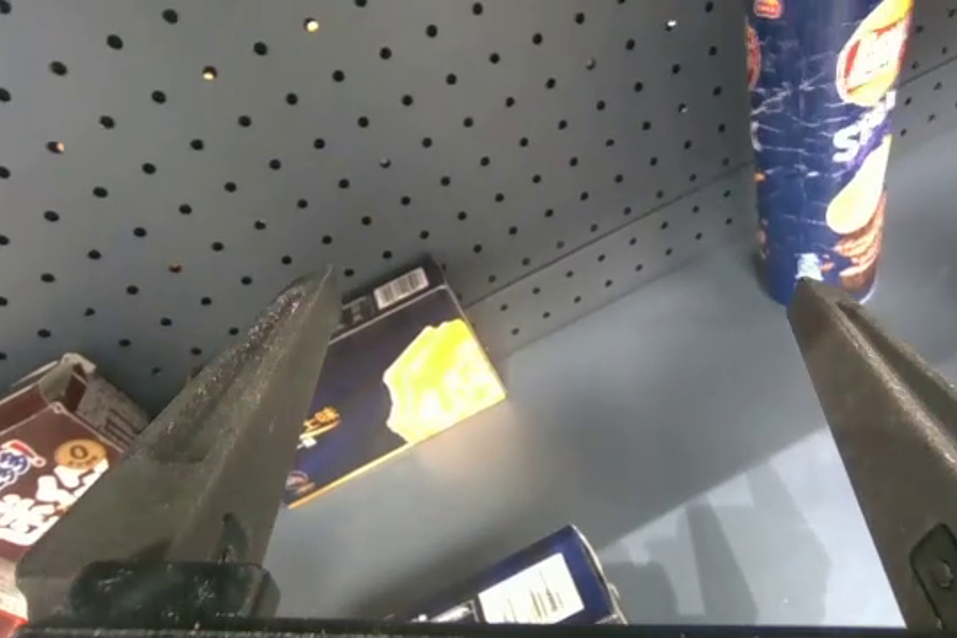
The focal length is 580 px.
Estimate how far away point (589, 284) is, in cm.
41.3
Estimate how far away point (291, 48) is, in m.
0.264
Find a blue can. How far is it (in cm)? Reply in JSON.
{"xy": [823, 43], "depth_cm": 24.6}
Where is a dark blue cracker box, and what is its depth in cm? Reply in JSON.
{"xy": [408, 378], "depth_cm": 35.6}
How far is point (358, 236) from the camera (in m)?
0.332
